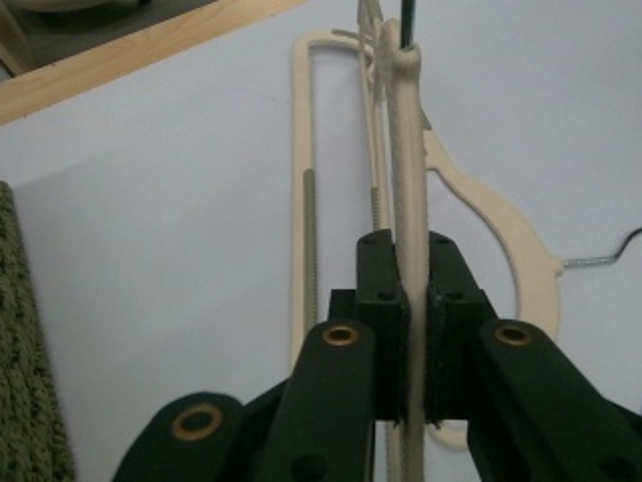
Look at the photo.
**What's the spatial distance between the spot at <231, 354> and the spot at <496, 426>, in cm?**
15.6 cm

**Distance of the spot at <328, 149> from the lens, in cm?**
27.0 cm

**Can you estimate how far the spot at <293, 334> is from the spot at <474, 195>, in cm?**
12.2 cm

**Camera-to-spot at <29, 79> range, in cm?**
38.4 cm

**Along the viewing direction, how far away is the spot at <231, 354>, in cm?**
20.5 cm

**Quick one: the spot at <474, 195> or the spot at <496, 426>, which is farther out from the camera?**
the spot at <474, 195>

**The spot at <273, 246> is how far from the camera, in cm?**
23.5 cm

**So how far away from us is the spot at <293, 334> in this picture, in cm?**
20.4 cm

